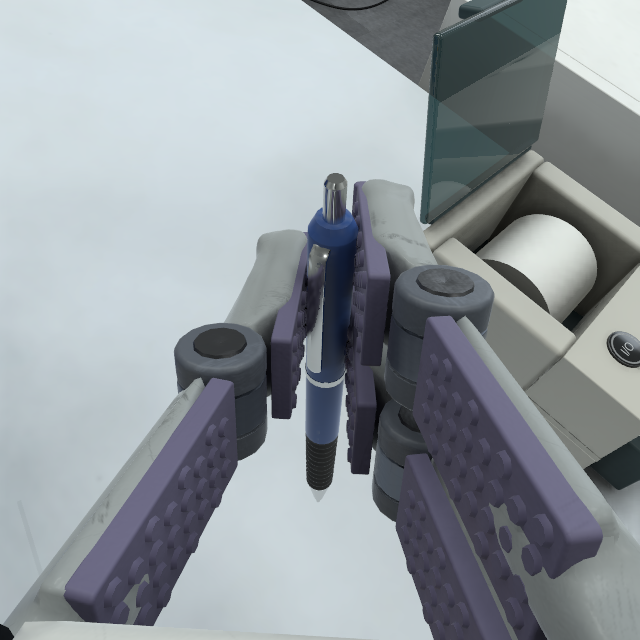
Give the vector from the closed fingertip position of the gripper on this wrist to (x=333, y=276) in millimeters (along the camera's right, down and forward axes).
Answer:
(1, -4, -13)

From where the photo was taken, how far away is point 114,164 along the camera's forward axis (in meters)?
0.394

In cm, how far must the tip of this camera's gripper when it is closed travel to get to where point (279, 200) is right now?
28.9

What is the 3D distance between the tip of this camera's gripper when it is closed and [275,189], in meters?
0.296

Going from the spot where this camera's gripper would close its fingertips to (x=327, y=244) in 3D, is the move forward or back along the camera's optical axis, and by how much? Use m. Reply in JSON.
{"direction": "back", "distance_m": 0.019}

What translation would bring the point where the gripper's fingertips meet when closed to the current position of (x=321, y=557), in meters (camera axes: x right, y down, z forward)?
(-0.001, 0.119, 0.152)

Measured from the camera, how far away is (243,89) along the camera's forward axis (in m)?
0.465

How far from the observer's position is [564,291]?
1.034 ft

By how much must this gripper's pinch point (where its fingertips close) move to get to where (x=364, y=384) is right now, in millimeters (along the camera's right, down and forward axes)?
(6, 17, -20)

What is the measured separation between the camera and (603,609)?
0.050m

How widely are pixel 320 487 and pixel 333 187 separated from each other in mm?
121

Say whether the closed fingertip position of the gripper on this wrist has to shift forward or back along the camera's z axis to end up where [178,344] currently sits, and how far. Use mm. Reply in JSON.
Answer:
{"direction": "back", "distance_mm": 35}

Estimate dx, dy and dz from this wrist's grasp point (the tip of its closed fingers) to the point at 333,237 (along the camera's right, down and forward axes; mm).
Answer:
(0, -11, -19)

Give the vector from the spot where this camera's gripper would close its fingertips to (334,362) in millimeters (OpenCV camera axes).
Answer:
(1, 15, 11)

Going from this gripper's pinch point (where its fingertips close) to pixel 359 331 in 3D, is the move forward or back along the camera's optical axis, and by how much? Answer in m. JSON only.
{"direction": "back", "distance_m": 0.030}

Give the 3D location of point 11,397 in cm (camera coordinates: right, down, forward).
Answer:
(-15.5, 3.9, 29.5)

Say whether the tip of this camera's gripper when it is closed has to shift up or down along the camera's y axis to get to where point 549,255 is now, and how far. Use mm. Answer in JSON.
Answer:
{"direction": "up", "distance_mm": 30}

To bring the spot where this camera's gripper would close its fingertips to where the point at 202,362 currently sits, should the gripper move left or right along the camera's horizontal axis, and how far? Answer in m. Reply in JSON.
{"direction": "left", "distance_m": 0.020}
